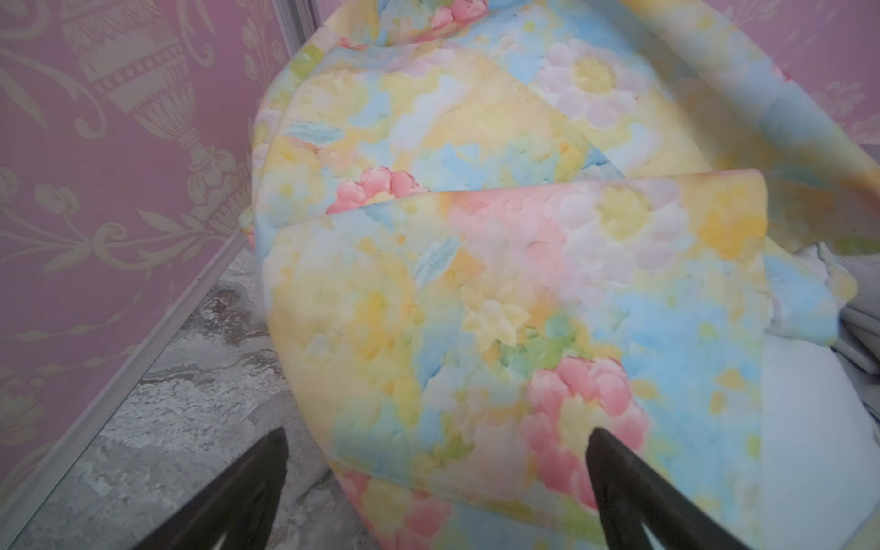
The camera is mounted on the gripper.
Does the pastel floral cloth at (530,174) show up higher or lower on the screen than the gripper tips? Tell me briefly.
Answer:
The pastel floral cloth at (530,174) is higher in the photo.
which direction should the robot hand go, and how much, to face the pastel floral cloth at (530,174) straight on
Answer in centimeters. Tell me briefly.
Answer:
4.6 centimetres right and 6.0 centimetres up, roughly.
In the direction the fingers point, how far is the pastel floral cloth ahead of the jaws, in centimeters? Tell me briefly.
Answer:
8.8 centimetres along the approach axis.
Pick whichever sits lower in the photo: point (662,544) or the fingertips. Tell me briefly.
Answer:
Point (662,544) is lower in the photo.
